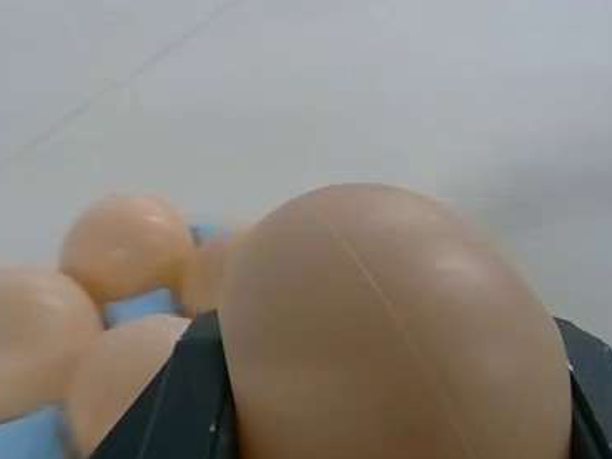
(1) Based on this photo, what's the distance between the spot at column 59, row 273 and the spot at column 391, row 416? Give it in millimetres. Reply in plain English.
Solution: Straight line: 149 mm.
(2) Give me the range from the camera to the spot at column 336, row 260. Give it in millimetres. Reply in plain English.
Solution: 71 mm, roughly.
(3) Estimate how far from the lens the spot at column 193, row 438 is. Give it in millimetres. Reply in plain English.
Solution: About 64 mm.
(4) Depth ordering question: the spot at column 59, row 273 in front of the spot at column 589, row 366 relative to the camera?
Solution: No
(5) Does the spot at column 391, row 416 sit beyond the 100 mm mark from the camera?
Solution: No
